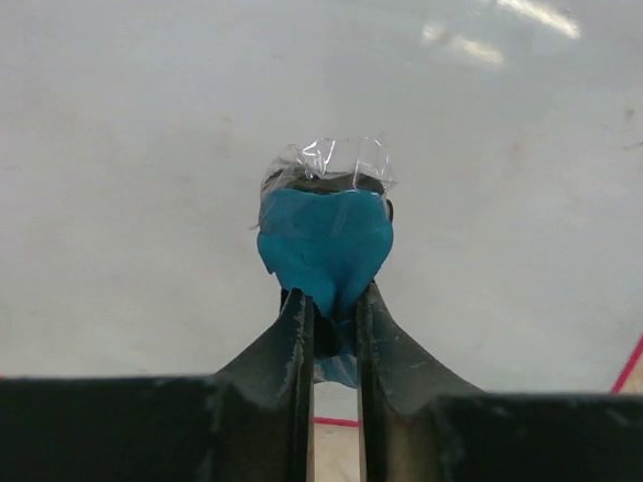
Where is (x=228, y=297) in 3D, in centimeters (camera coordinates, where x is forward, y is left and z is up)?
(29.8, 5.8, -3.5)

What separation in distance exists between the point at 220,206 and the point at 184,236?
31mm

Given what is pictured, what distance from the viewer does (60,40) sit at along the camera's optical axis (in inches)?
8.79

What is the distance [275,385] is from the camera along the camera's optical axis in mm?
78

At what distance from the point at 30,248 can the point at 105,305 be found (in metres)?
0.06

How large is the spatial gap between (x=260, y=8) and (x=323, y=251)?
0.14 m

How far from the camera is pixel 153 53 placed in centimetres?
22.3

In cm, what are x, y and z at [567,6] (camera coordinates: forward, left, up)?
(19.7, -10.6, 10.1)

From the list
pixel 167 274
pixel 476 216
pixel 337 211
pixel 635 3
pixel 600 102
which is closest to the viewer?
pixel 337 211

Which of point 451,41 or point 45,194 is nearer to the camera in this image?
point 451,41

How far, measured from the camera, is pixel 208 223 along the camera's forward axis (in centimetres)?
27.1

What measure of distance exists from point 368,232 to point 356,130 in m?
0.13

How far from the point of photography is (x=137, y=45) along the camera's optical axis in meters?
0.22

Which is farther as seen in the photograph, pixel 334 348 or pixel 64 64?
pixel 64 64

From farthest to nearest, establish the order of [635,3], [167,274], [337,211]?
[167,274]
[635,3]
[337,211]

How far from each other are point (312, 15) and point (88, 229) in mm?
175

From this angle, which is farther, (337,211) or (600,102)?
(600,102)

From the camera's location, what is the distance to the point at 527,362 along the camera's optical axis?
0.31 m

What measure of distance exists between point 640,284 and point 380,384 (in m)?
0.26

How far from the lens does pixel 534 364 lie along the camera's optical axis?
308 mm

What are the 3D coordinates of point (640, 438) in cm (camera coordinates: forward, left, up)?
(3.2, -2.2, -1.4)

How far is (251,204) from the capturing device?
0.857 feet

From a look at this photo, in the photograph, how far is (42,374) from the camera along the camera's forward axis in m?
0.35
